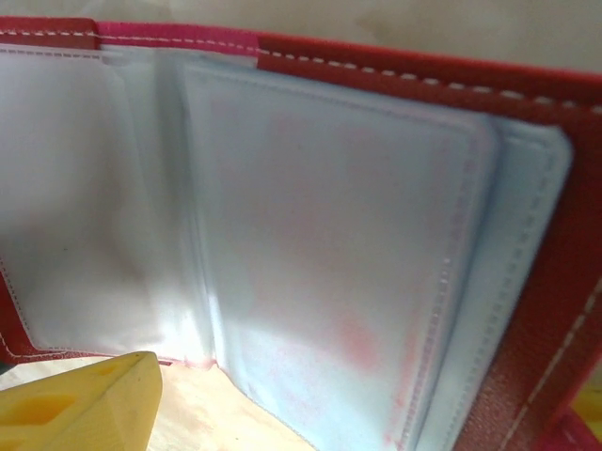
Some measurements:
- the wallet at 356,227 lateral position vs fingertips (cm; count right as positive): 0.9
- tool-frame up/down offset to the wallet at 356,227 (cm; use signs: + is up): 4.4
